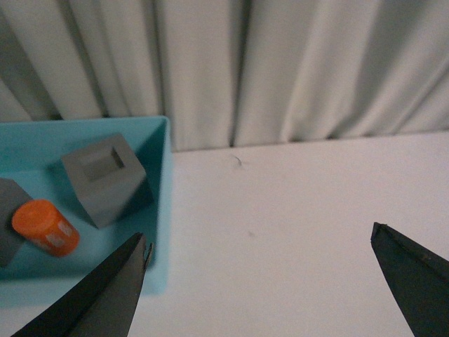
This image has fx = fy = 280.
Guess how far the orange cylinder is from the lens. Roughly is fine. approximately 33 centimetres
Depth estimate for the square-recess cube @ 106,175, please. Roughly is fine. approximately 37 centimetres
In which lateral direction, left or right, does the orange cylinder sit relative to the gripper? left
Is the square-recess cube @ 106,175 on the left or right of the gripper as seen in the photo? left
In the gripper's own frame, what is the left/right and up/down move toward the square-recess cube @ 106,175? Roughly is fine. left by 17 centimetres; down by 12 centimetres
